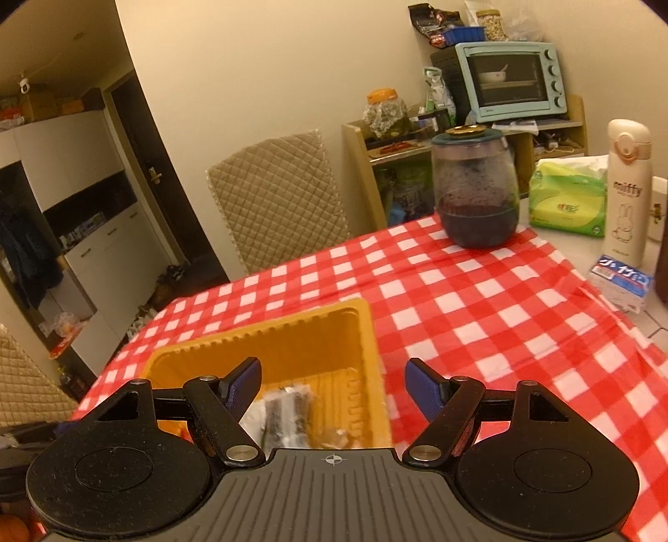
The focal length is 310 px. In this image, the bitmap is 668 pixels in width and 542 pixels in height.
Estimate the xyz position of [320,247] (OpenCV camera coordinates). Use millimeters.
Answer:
(-47, -153, 1147)

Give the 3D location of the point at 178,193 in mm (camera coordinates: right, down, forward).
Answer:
(-1562, -961, 2767)

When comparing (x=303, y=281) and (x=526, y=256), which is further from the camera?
(x=303, y=281)

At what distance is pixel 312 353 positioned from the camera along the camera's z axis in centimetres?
31.5

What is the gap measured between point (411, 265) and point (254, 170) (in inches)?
31.53

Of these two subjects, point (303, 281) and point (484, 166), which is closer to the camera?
point (484, 166)

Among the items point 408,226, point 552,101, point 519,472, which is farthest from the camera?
point 552,101

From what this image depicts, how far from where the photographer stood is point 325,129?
114.7cm

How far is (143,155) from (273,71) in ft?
7.608

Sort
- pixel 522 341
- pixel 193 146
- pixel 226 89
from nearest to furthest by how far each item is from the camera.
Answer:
pixel 522 341 → pixel 226 89 → pixel 193 146

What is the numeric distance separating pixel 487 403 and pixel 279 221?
1.083m

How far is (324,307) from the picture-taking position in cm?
30.5

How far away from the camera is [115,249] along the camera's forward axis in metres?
2.148

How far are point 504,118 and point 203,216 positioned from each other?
1.302 metres

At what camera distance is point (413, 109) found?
1.066 m

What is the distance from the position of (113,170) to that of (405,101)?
2.658m

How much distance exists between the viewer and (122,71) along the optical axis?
1896mm

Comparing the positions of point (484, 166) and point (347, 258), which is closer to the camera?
point (484, 166)

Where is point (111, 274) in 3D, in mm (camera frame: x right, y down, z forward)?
(-1790, -112, 2051)

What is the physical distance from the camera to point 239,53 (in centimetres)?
95.8

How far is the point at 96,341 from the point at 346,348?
2.262 meters

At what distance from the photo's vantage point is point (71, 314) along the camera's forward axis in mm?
1652

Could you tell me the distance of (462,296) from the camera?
349 mm
